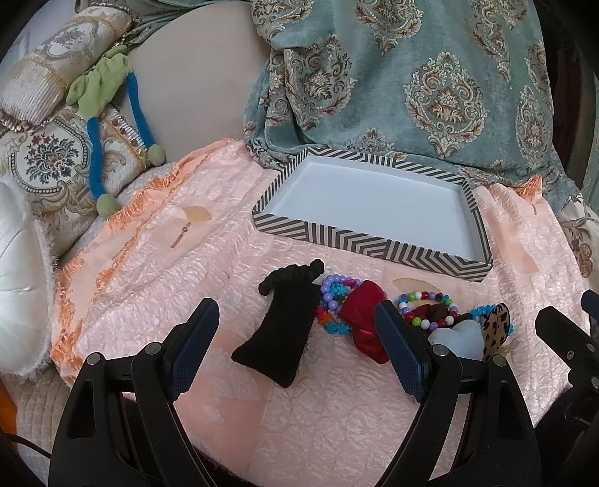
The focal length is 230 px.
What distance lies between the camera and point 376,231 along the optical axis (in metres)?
0.310

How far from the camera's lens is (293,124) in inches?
18.53

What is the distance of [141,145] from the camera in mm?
577

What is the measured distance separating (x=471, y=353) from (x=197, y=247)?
0.976 ft

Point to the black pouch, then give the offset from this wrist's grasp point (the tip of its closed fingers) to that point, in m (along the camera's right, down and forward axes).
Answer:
(279, 326), offset (-0.015, 0.035, 0.061)

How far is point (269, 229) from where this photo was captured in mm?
317

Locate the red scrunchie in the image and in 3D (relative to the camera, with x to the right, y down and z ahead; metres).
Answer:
(361, 322), at (0.058, 0.068, 0.191)

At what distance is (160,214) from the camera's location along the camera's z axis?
37.5 cm

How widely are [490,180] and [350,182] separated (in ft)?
1.078

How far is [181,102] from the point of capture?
53.0 centimetres

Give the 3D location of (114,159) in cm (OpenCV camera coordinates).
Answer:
(-52.9, -25.2, 48.2)

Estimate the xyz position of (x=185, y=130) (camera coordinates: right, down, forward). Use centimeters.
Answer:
(-34.4, -35.5, 59.1)

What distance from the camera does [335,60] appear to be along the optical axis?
39.8 cm

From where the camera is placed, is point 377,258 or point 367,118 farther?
point 367,118

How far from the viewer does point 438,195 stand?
0.363 m

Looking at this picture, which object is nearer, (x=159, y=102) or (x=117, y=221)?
(x=117, y=221)

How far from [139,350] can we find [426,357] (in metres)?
0.255

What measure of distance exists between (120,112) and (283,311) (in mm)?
855

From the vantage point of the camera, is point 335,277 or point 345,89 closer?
point 335,277
